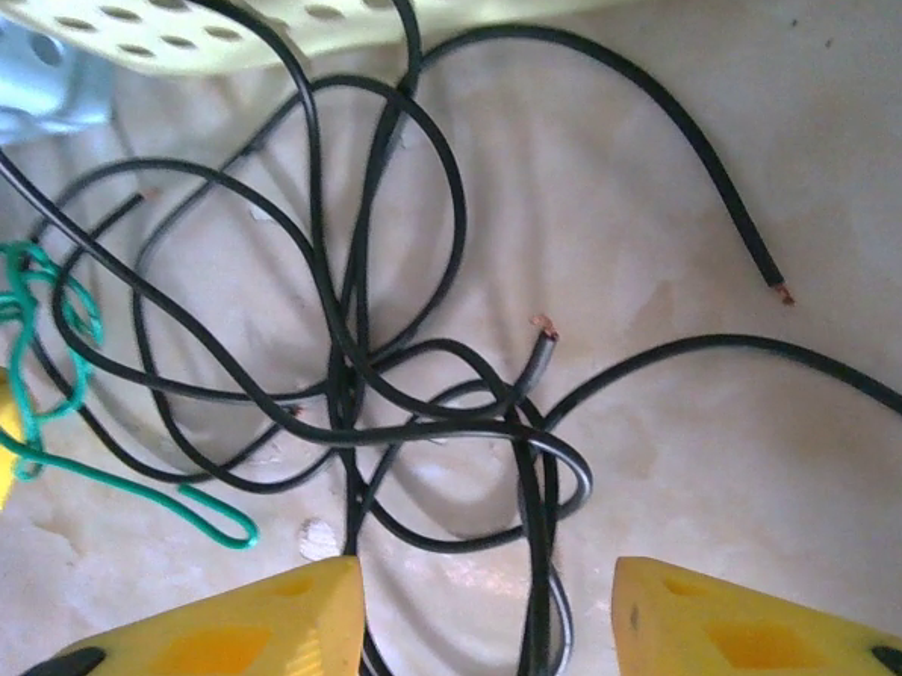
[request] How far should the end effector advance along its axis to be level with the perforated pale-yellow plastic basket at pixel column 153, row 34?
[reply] approx. 0.10 meters
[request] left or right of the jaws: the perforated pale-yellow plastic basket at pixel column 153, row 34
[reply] left
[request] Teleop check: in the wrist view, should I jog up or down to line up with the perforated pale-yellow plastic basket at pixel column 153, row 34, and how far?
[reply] 0.08 meters up
